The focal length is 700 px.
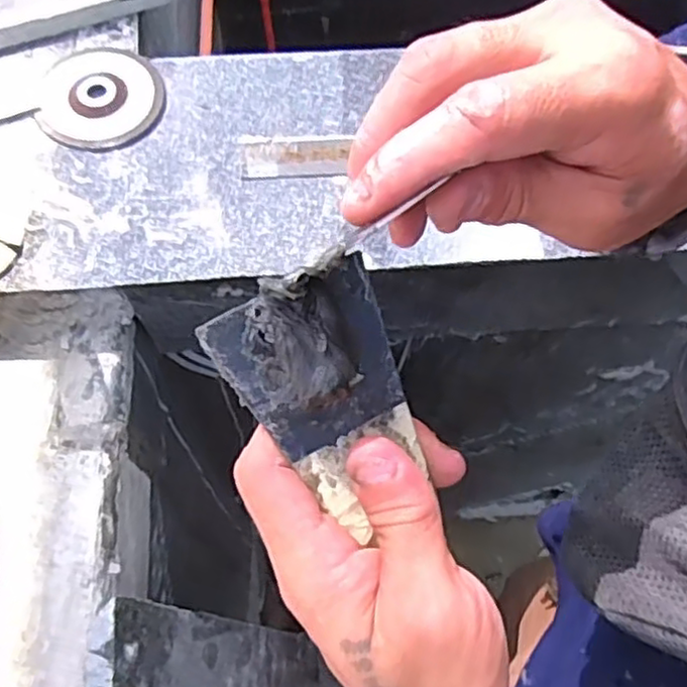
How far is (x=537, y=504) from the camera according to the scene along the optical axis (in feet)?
4.818

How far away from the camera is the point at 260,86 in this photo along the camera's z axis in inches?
22.16

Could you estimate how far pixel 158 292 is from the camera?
0.501 m

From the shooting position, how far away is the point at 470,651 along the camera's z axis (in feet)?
0.676

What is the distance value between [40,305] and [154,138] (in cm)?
15.3

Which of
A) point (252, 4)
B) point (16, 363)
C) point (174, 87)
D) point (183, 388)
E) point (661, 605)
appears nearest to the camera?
point (661, 605)

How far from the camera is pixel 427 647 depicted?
203 mm

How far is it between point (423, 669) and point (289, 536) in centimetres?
5.6

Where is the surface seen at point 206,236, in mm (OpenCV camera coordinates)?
(-98, -76, 502)

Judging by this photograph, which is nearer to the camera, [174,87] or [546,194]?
[546,194]

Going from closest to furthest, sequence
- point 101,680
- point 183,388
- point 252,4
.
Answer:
1. point 101,680
2. point 183,388
3. point 252,4

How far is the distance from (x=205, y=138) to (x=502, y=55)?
37.8 cm

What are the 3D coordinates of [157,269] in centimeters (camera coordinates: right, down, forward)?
(-12.9, -5.1, 48.8)

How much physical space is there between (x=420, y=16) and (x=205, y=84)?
1639mm

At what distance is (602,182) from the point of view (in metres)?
0.214

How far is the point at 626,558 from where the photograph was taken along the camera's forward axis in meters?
0.295

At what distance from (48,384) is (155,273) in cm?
11.2

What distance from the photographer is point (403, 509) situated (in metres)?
0.219

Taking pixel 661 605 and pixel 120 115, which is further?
pixel 120 115

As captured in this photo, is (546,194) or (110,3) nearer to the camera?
(546,194)

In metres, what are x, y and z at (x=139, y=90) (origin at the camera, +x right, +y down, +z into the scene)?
(-0.158, -0.195, 0.550)

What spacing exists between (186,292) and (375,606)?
339mm

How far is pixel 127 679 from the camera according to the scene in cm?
40.2
